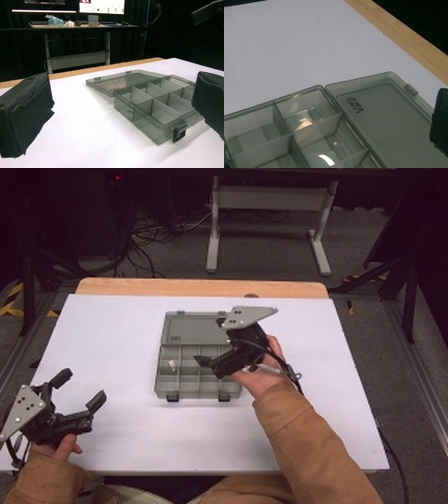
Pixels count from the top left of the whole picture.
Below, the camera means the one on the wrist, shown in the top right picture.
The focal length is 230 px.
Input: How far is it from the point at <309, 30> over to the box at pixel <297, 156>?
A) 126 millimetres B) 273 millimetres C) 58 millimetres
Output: B
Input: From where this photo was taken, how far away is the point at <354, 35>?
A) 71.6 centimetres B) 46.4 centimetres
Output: B
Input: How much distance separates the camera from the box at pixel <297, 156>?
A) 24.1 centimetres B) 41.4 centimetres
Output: A
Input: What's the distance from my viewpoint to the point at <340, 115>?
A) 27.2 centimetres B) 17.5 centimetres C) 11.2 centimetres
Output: A
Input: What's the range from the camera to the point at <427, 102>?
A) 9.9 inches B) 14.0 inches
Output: B
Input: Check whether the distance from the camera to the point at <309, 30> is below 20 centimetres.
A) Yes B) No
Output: B
